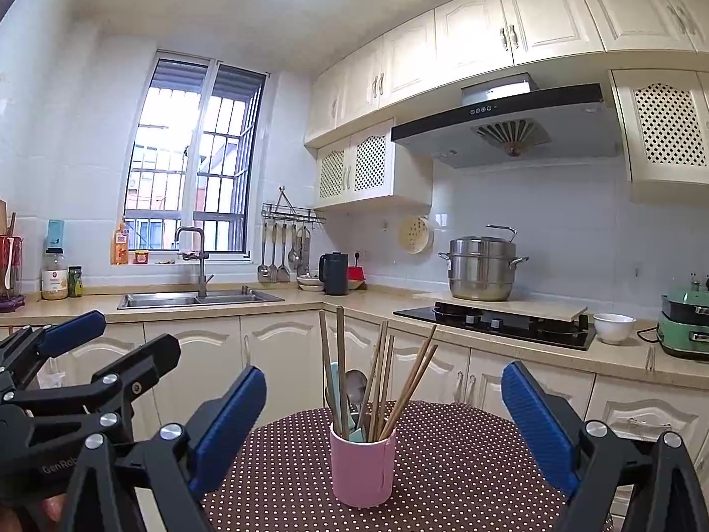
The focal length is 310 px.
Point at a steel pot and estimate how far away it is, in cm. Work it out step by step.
Position in the image: (483, 265)
Edge pixels: (449, 282), (516, 254)
Apparent span = sqrt((516 - 449)**2 + (282 - 254)**2) = 73 px
Actual span ~ 28.4 cm
Distance = focal length * actual span / apparent span = 310 * 28.4 / 73 = 120.6 cm
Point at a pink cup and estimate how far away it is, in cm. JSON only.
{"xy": [361, 467], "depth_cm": 30.2}
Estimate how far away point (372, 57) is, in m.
1.417
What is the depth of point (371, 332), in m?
1.230
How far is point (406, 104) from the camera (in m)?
1.308
